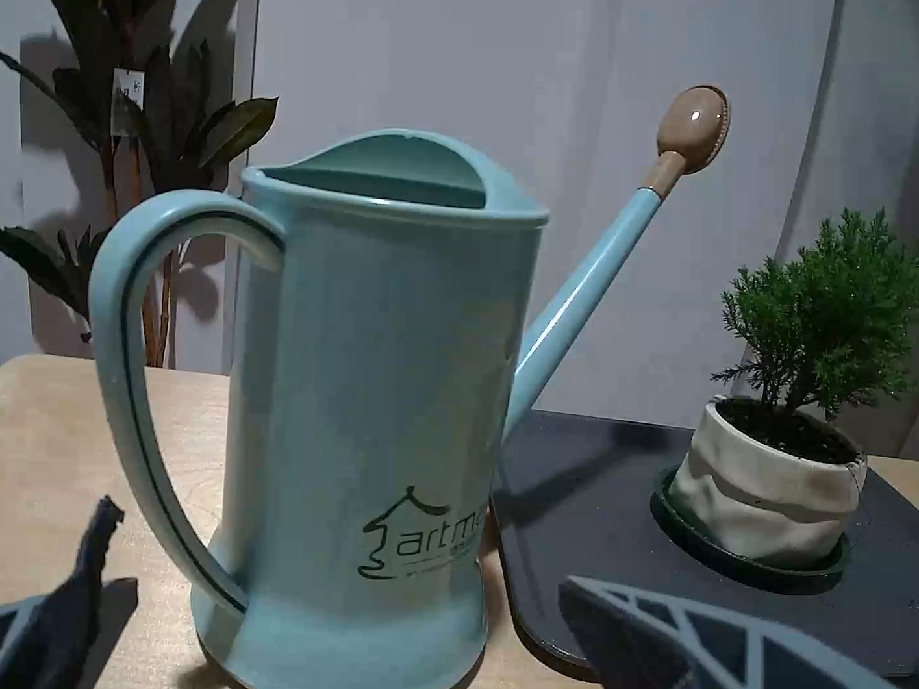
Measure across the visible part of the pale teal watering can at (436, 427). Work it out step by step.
Actual size ≈ 23.4 cm
Opposite edges: (398, 128), (469, 678)
Size in the image = √((469 − 398)² + (678 − 128)²) = 555 px
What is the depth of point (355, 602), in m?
0.244
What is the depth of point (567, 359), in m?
1.577
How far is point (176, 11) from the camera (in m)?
1.251
